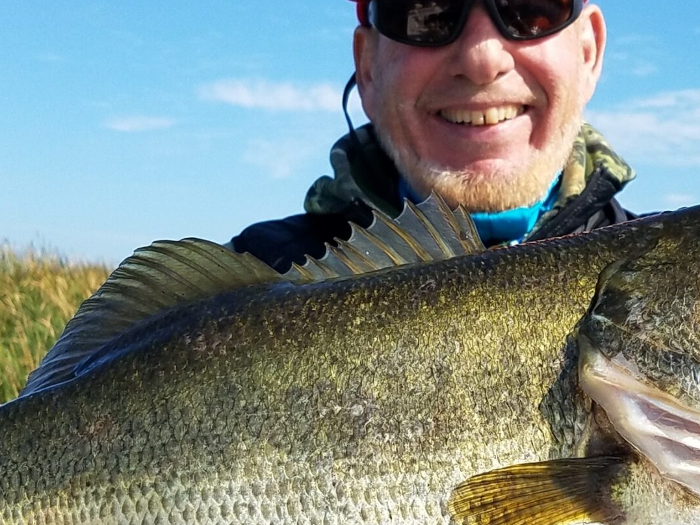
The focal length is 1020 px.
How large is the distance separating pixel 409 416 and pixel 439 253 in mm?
445

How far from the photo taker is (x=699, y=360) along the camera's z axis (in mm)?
1810

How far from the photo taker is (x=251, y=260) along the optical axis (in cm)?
228

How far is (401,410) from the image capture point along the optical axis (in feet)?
6.26

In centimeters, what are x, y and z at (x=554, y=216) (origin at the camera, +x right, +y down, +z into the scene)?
(62, -14, 307)

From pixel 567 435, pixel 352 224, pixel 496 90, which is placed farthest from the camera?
pixel 496 90

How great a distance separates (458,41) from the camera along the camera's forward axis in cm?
333

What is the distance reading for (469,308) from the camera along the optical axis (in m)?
1.96

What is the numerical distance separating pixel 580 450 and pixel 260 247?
173 centimetres

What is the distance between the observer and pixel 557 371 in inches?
74.2

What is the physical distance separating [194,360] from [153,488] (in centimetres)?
27

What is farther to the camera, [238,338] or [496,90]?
[496,90]

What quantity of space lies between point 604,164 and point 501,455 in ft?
5.52

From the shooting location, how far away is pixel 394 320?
1.99m

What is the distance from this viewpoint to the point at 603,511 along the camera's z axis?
1797mm

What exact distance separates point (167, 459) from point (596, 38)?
2424mm

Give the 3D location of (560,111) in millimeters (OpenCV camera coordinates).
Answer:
(700, -496, 3374)

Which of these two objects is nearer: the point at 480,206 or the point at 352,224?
the point at 352,224

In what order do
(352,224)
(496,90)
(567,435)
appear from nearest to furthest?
(567,435) → (352,224) → (496,90)

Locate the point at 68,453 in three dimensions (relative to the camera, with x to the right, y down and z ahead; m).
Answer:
(-0.56, 0.39, 2.08)

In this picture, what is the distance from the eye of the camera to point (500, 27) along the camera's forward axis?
331 centimetres

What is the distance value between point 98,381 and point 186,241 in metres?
0.38
